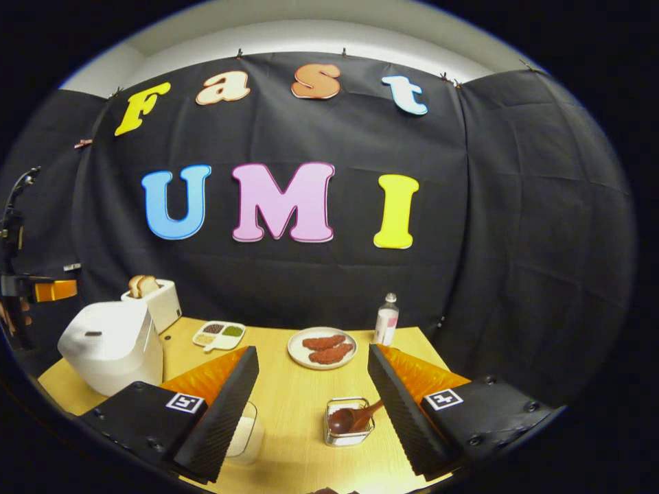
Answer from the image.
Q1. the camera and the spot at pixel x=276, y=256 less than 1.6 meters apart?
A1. Yes

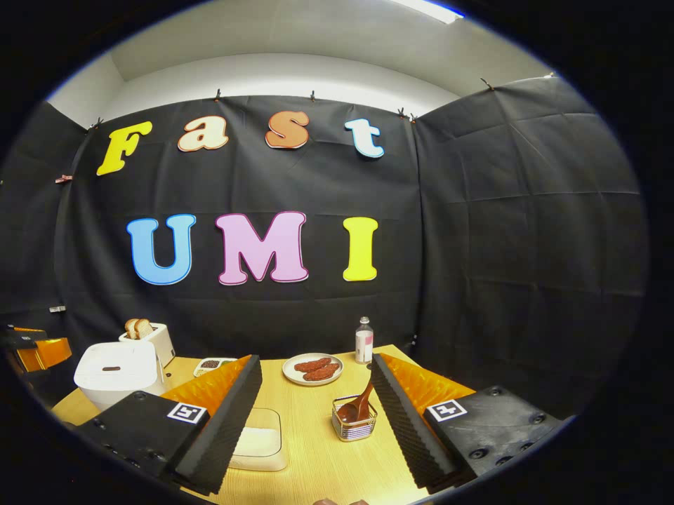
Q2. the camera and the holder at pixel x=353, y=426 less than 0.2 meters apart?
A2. No

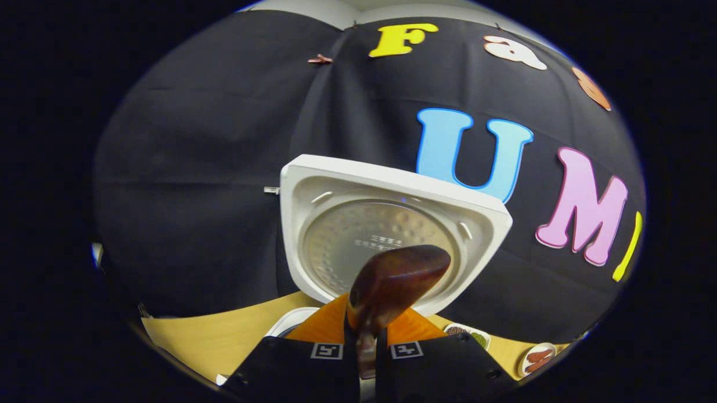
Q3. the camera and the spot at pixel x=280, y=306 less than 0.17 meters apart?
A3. No

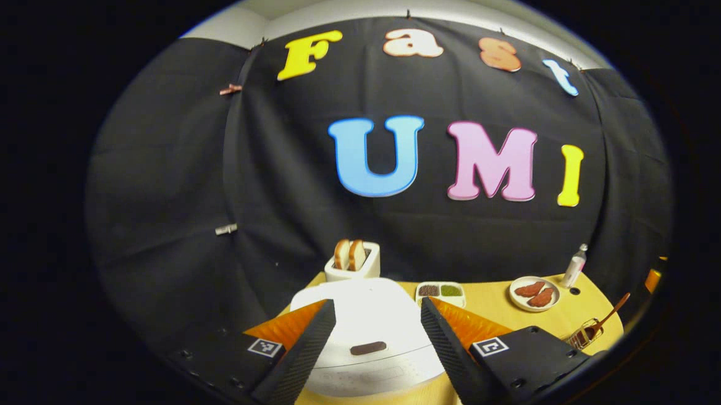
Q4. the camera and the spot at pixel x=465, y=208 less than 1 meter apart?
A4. Yes

